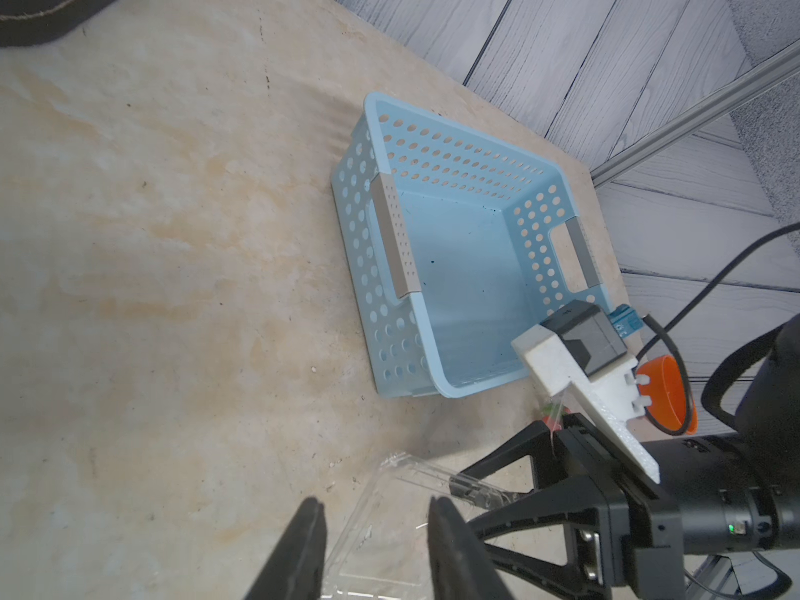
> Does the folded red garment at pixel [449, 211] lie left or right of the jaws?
No folded red garment in view, so I can't say.
> Any empty box in view? True or false?
True
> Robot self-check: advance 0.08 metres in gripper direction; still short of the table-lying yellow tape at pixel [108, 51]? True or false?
The camera can't see the table-lying yellow tape from here.
